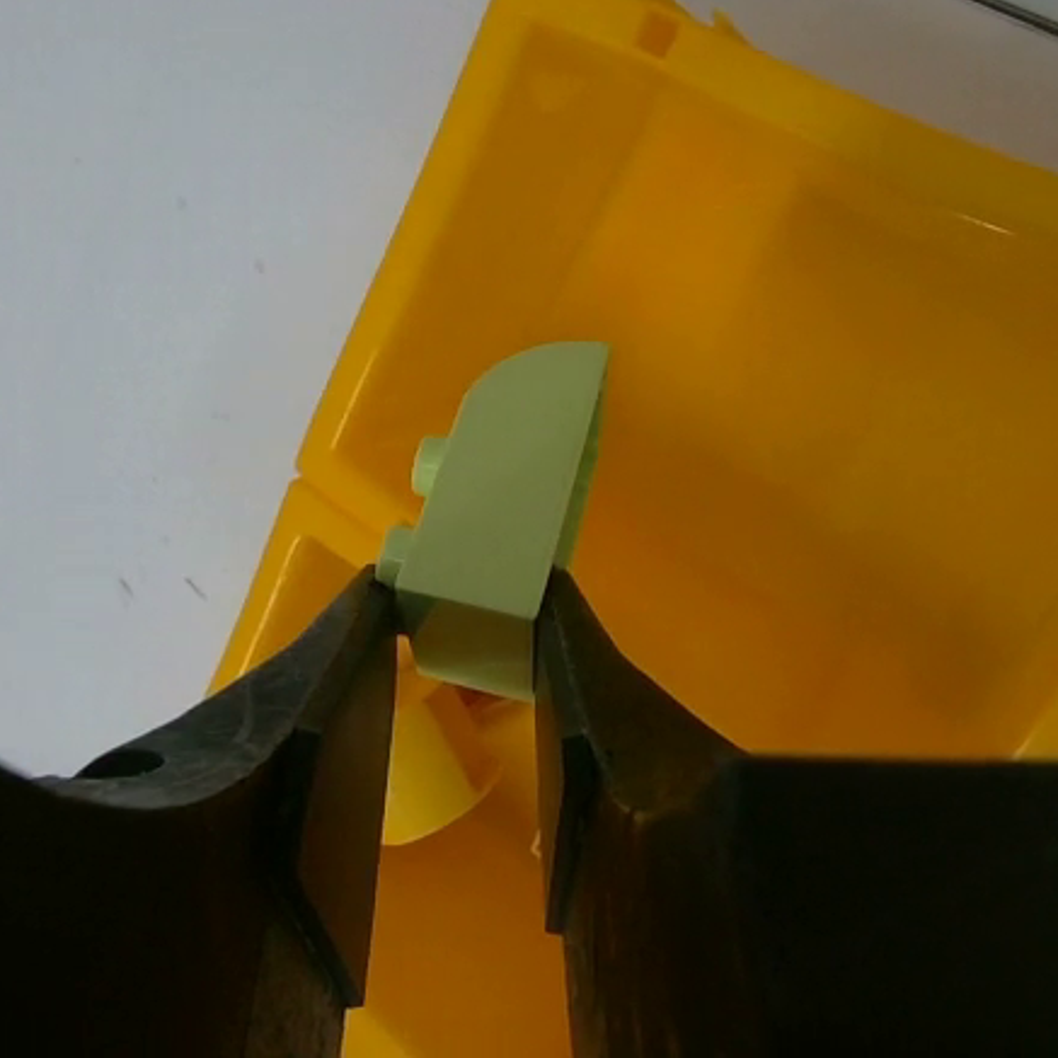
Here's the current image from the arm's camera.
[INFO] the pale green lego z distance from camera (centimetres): 14.1
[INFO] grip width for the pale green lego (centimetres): 2.7
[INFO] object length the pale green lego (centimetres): 5.4
